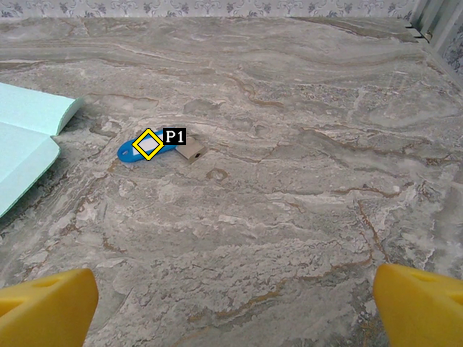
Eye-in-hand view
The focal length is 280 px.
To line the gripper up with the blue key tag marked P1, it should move 63 mm to the left and 2 mm up.
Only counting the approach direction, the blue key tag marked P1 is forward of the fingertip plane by 130 mm.
